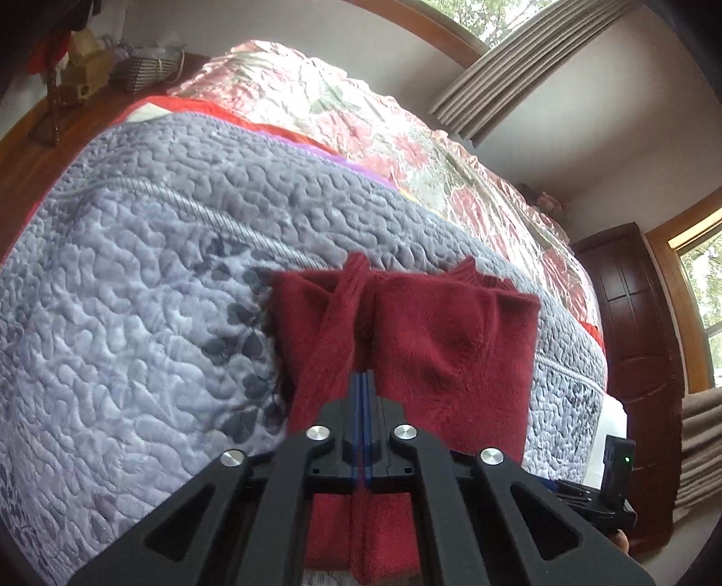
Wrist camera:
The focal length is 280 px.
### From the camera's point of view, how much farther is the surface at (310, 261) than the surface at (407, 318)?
about 43 mm

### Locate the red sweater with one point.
(432, 351)

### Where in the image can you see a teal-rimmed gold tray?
no teal-rimmed gold tray in this image

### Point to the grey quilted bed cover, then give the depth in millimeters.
(148, 289), 179 mm

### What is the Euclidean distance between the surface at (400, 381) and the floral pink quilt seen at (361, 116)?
about 890 mm

